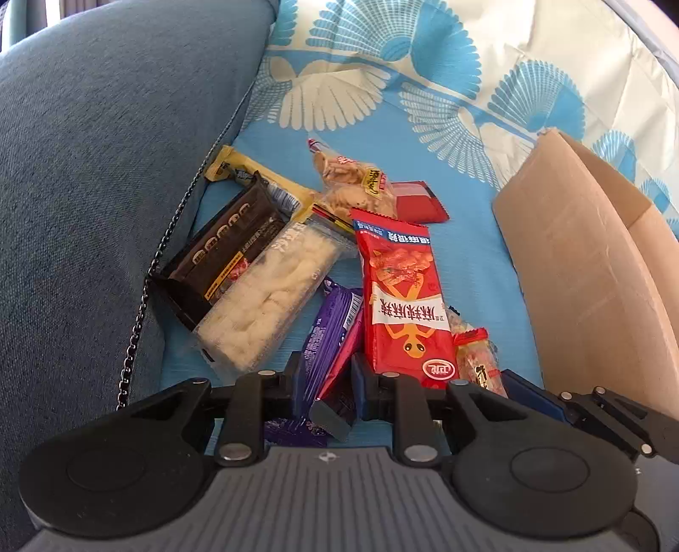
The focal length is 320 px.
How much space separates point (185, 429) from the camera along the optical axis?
6.6cm

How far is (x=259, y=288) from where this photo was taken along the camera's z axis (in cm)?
18.2

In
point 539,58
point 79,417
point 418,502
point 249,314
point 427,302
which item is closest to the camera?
point 418,502

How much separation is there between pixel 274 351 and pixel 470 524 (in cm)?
15.3

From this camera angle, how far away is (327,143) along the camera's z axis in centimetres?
31.8

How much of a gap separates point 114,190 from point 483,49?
528 millimetres

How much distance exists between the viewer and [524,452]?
5.3 cm

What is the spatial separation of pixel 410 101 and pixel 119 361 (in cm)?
44.9

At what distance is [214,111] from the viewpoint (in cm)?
21.6

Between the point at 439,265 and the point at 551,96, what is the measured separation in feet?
1.523

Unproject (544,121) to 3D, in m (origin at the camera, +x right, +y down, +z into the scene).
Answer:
(0.394, -0.298, 0.422)

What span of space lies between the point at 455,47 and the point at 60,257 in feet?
1.728

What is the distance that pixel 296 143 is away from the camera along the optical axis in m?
0.305

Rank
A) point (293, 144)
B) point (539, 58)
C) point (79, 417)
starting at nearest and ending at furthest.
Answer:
point (79, 417) → point (293, 144) → point (539, 58)

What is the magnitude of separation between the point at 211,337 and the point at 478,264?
24.4cm

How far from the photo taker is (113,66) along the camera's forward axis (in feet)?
0.322

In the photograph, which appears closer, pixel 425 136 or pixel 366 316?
pixel 366 316

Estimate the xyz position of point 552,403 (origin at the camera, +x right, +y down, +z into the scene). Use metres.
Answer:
(0.120, 0.064, 0.129)

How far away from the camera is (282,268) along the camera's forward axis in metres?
0.194

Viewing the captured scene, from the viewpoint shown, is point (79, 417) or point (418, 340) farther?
point (418, 340)

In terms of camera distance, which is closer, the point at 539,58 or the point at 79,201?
the point at 79,201

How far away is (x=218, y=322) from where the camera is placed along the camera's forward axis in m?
0.165

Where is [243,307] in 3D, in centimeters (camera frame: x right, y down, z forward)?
(-4.9, 1.3, 17.3)
